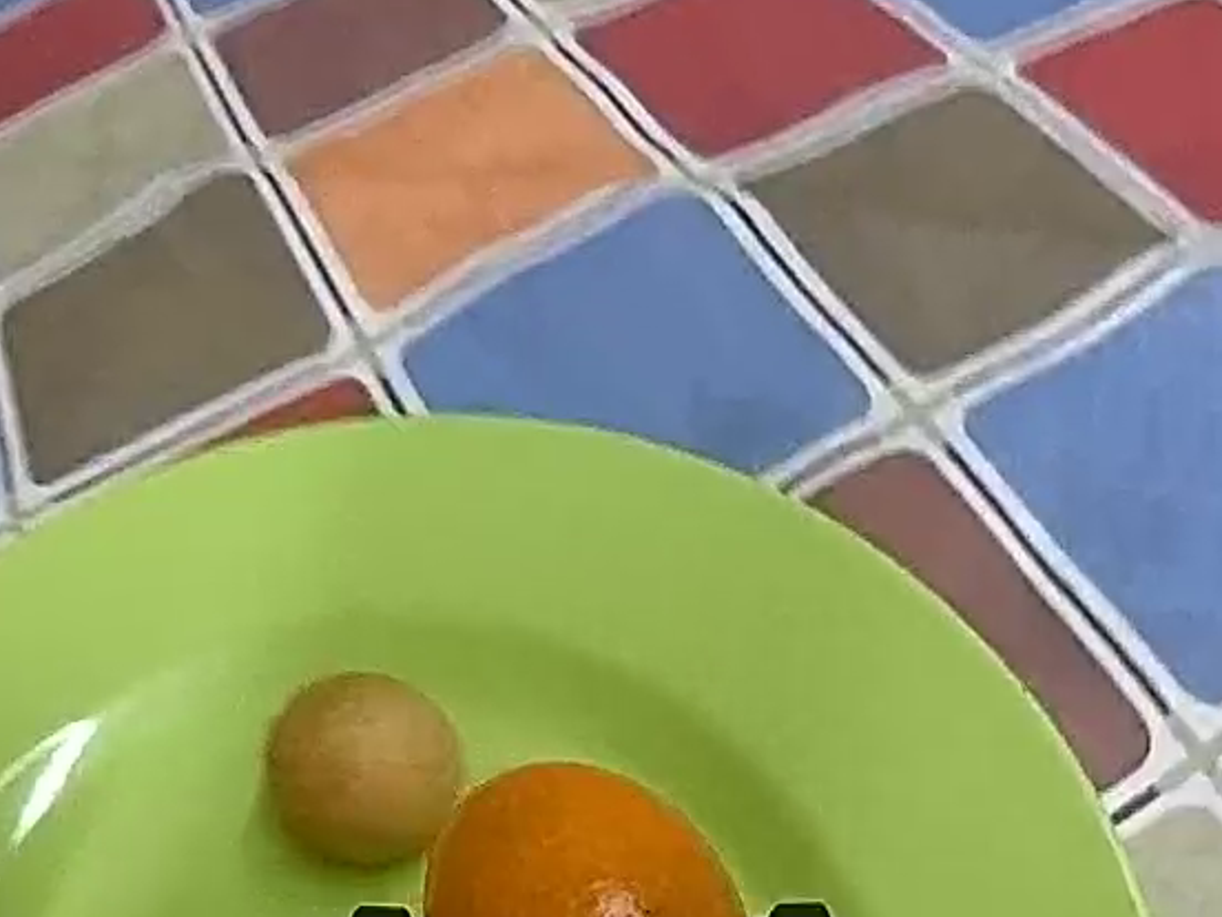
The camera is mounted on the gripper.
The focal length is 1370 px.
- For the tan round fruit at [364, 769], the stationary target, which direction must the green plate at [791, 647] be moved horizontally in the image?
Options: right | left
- left
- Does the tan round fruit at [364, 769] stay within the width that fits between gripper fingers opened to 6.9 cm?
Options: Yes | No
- Yes
